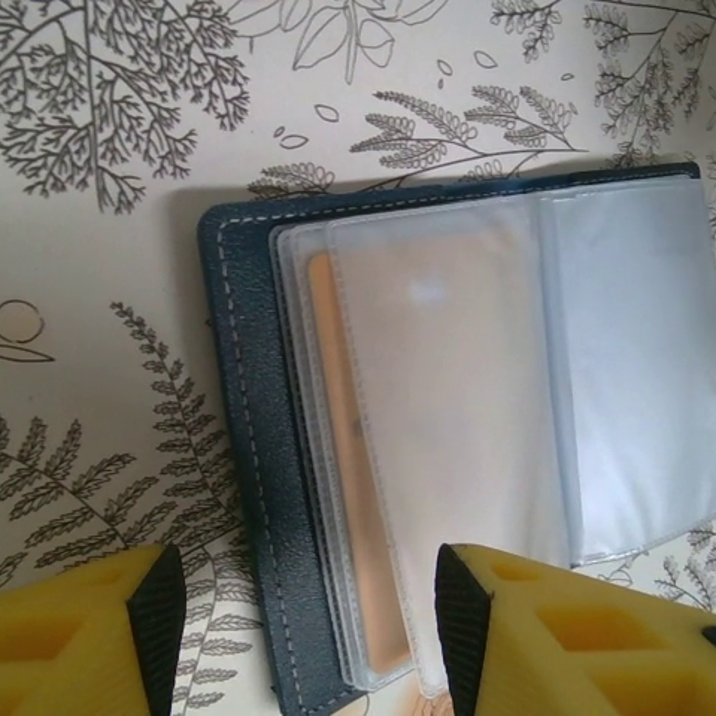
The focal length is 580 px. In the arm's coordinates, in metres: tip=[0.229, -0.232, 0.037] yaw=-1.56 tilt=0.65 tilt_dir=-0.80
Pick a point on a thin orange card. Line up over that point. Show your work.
Thin orange card: pixel (360, 495)
Spot straight below the gripper: (261, 538)
Offset right in the picture ≈ 0.020 m
Offset up in the picture ≈ 0.007 m
Picture right, in the arm's axes = (cos(yaw), sin(yaw)) = (cos(-1.56), sin(-1.56)) = (0.011, -1.000)
Picture up, in the arm's axes = (-sin(yaw), cos(yaw)) = (1.000, 0.011)
Move = offset right × picture right + offset up × picture up = 0.020 × (0.011, -1.000) + 0.007 × (1.000, 0.011) = (0.007, -0.020) m
New position = tip + move = (0.229, -0.232) + (0.007, -0.020) = (0.236, -0.252) m
Length of the move = √(0.007² + (-0.020)²) = 0.021 m
Lined up to begin with (within 0.02 m)? 0.021 ≥ 0.02, so no
